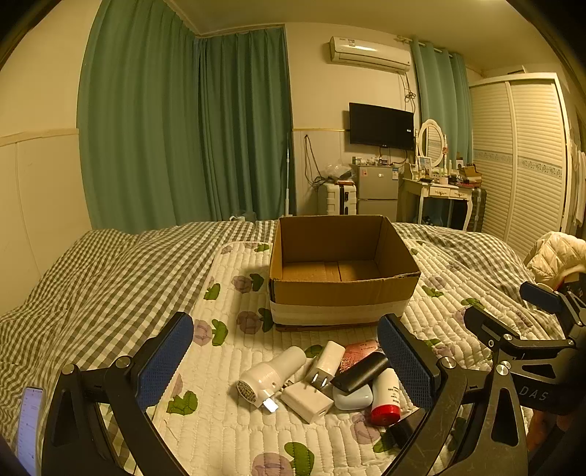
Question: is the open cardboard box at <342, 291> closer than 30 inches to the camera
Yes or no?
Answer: yes

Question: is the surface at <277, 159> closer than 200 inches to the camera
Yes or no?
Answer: yes

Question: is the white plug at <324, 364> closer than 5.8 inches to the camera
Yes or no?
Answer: no

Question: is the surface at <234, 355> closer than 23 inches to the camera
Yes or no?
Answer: yes

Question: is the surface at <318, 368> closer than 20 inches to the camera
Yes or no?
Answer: yes

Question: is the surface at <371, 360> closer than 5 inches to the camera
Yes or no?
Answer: no

